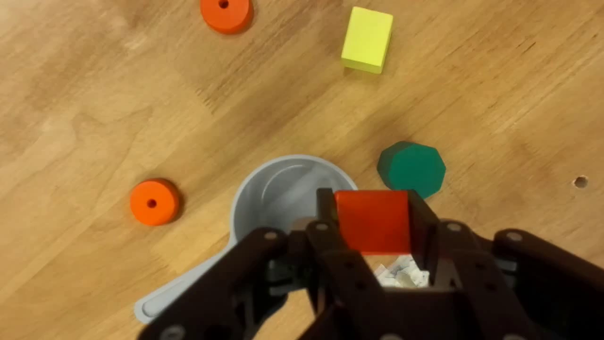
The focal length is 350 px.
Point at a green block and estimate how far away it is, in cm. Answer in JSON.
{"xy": [417, 170], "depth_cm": 23.1}
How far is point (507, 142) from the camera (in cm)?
26.7
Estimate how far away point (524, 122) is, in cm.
26.4
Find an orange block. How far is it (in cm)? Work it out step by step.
Pixel: (373, 226)
Opposite edges: (372, 190), (373, 254)
Size in the image = sqrt((373 - 372)^2 + (254 - 190)^2) = 64 px
Real size ≈ 2.9 cm
Depth = focal length * real size / size in the image = 350 * 2.9 / 64 = 15.9 cm
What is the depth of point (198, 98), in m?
0.268
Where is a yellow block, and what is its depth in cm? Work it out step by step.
Pixel: (367, 38)
Opposite edges: (345, 35), (388, 45)
Size in the image = sqrt((388 - 345)^2 + (45 - 35)^2) = 44 px
Real size ≈ 3.0 cm
Depth = focal length * real size / size in the image = 350 * 3.0 / 44 = 23.9 cm
